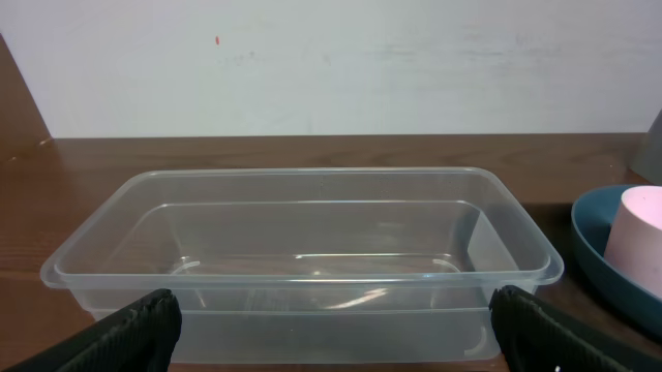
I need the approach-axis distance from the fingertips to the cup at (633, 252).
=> 13.8 centimetres.
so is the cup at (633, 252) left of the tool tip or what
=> No.
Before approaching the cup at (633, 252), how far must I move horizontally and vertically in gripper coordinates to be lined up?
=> Right by 23.2 centimetres, down by 8.7 centimetres.
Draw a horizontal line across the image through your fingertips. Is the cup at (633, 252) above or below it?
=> Above.
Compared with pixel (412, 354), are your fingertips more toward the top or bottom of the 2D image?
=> Top.
